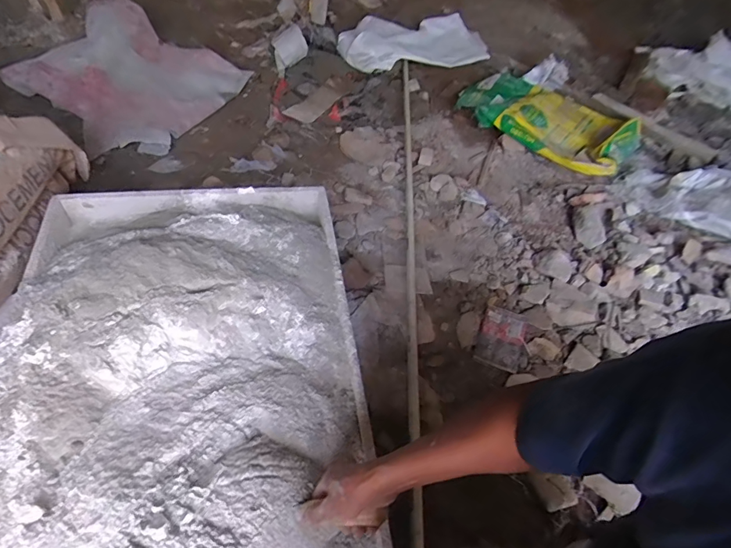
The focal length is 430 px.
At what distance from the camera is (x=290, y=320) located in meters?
0.83

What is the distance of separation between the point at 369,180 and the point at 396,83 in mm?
639

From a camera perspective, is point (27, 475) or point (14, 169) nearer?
point (27, 475)

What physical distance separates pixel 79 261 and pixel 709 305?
1359 mm

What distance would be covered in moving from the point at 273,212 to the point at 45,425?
23.26 inches

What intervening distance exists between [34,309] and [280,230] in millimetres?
455

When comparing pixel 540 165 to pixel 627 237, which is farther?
pixel 540 165

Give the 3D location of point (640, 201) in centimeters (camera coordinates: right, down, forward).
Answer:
(79.4, -20.9, 123.7)

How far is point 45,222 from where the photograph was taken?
91.7cm

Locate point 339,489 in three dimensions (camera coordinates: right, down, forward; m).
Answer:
(-0.033, 0.269, 0.534)

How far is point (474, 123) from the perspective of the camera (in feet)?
4.85

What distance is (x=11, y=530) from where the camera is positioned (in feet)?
1.92

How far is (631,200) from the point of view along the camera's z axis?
4.111 ft

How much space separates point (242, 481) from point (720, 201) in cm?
133.4

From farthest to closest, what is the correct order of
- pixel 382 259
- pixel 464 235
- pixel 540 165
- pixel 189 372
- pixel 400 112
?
pixel 400 112 > pixel 540 165 > pixel 464 235 > pixel 382 259 > pixel 189 372

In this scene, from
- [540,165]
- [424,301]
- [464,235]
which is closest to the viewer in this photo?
[424,301]

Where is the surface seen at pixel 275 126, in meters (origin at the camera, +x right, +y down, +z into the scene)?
(-0.303, -0.497, 1.448)

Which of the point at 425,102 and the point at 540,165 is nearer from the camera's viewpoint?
the point at 540,165

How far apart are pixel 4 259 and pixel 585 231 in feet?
4.38

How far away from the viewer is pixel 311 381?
794 millimetres

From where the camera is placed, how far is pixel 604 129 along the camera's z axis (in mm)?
1425

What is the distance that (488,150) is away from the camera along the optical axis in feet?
4.65

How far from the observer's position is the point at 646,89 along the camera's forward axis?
5.719 feet
